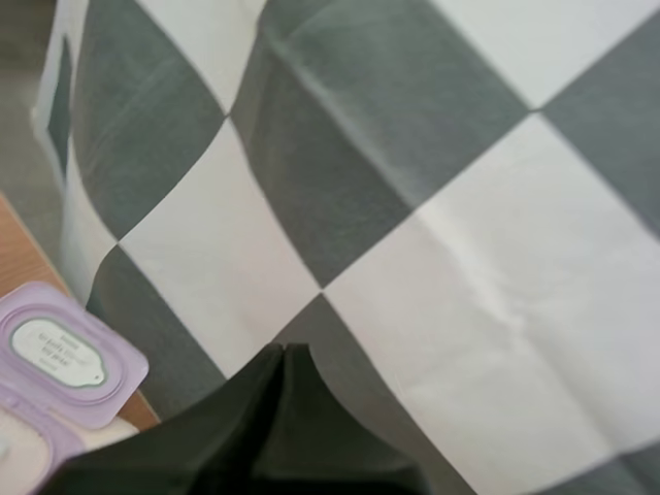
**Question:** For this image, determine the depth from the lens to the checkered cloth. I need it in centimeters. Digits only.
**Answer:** 21.1

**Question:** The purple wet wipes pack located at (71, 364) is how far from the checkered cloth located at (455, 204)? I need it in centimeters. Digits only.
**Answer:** 28.2

